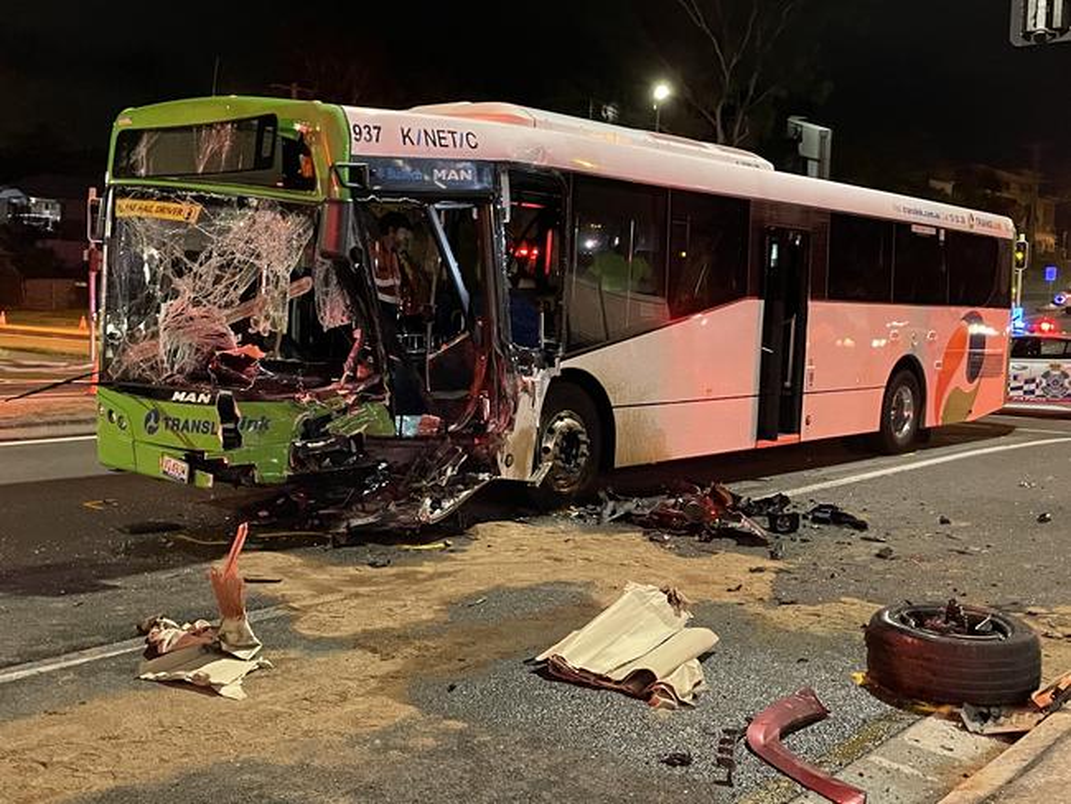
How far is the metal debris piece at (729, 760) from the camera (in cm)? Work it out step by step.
Opposite edges: (734, 726), (721, 784)
Actual size ≈ 24.5 cm
Apparent size = √((734 − 721)² + (784 − 726)²) = 59 px
Focal length ≈ 1100 px
Depth = focal length × actual size / apparent size = 1100 × 24.5 / 59 = 456.8 cm
